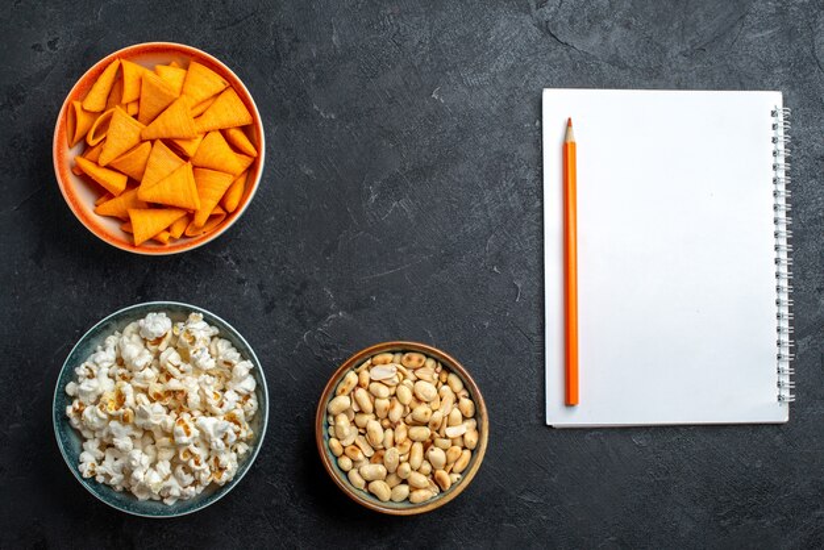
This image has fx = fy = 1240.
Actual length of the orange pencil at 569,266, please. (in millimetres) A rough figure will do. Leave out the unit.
179
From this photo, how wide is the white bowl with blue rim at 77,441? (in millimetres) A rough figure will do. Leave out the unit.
127
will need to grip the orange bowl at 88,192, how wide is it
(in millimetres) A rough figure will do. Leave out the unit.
129
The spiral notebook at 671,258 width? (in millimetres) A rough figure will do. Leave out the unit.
157
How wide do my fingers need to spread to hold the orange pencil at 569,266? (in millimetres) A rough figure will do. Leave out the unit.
8
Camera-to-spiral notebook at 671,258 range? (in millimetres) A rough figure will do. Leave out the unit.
792
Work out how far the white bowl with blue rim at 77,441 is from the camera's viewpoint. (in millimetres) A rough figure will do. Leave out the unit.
738
